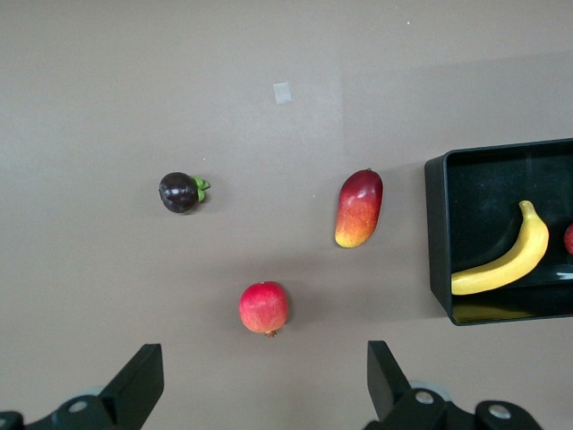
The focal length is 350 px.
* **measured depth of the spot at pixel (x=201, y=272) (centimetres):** 58.4
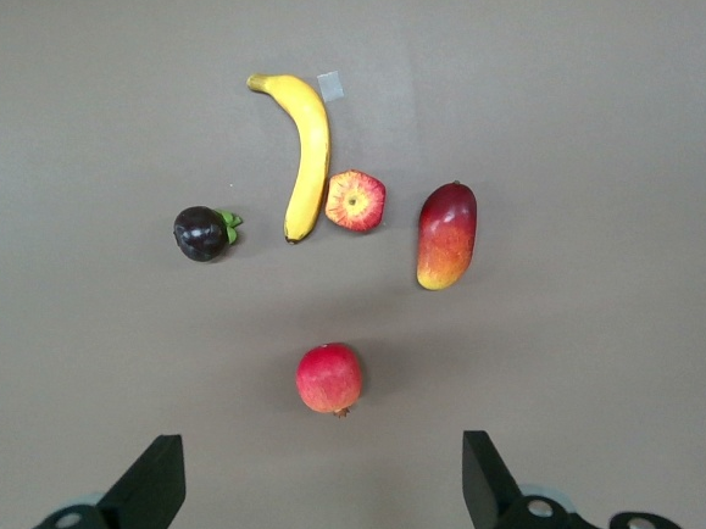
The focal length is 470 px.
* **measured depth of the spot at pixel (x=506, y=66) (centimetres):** 53.0
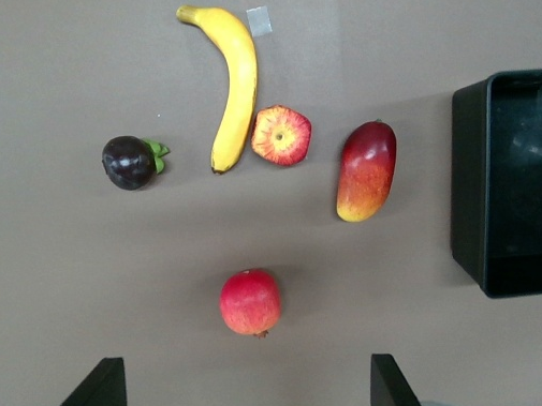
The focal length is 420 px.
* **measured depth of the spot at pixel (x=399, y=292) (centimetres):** 56.2
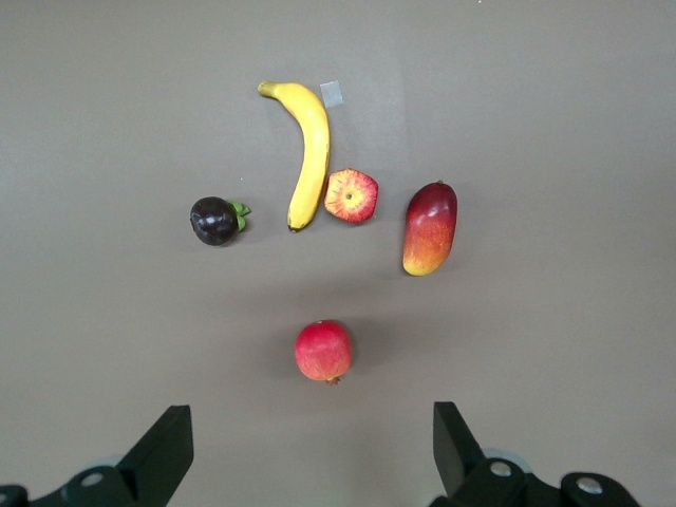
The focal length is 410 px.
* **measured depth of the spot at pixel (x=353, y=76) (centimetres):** 52.4
